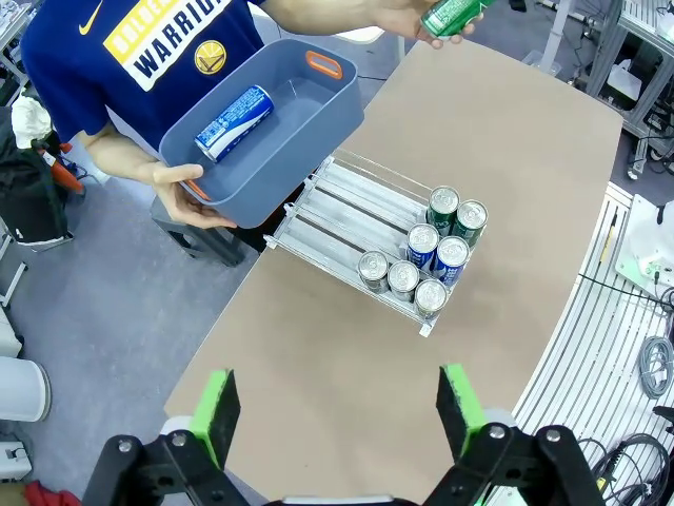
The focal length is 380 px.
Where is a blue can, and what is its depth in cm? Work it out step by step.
Pixel: (453, 253)
Endpoints: (436, 254), (463, 266)
Size in the image = √((463 − 436)² + (266 − 254)²) = 30 px
Physical size ≈ 4.8 cm
Depth = focal length × physical size / size in the image = 380 × 4.8 / 30 = 60.8 cm
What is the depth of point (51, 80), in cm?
43.2
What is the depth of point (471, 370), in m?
0.66
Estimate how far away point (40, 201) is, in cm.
152.9
